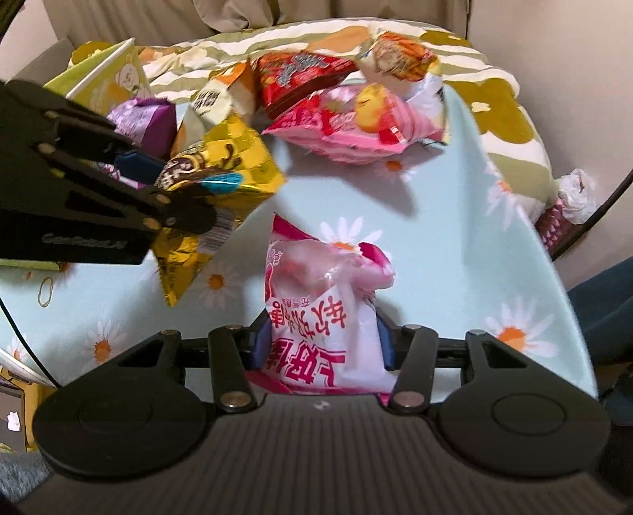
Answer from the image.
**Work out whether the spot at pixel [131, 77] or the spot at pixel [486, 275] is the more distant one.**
The spot at pixel [131, 77], it's more distant.

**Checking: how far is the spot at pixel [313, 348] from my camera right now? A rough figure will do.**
About 11 cm from the camera.

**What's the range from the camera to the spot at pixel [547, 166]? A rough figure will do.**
Around 47 cm.

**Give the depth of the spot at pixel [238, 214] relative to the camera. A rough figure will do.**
Depth: 16 cm.

